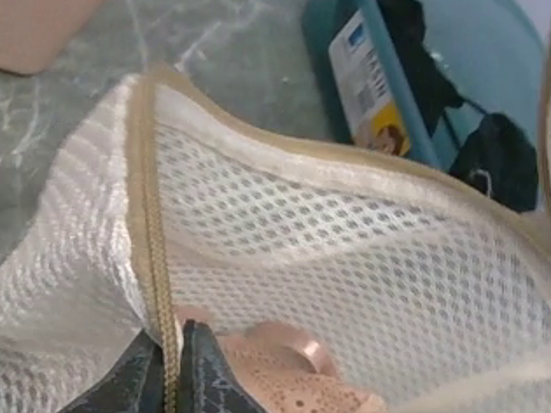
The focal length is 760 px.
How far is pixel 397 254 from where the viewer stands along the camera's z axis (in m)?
0.229

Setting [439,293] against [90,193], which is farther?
[439,293]

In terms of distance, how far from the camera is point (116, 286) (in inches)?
5.88

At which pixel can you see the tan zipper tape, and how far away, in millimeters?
(147, 196), 153 millimeters

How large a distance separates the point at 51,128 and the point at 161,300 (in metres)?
0.299

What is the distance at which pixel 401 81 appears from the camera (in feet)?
1.646

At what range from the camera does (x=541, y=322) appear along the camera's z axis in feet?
0.729

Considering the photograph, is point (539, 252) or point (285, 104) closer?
point (539, 252)

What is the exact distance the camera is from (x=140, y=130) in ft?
0.543

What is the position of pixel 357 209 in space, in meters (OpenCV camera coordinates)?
(0.023, 0.001, 0.221)

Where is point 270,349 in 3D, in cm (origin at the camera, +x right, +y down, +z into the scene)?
(-0.2, 4.4, 22.9)

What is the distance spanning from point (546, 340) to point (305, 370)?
2.79 inches

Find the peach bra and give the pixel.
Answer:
(298, 391)

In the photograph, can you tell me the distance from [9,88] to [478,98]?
1.383 ft

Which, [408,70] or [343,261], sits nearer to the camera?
[343,261]

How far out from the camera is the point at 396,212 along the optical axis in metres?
0.224

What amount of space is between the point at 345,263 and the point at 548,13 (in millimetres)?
626

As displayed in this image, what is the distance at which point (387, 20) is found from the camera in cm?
57.7

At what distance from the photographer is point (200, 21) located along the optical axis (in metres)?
0.552
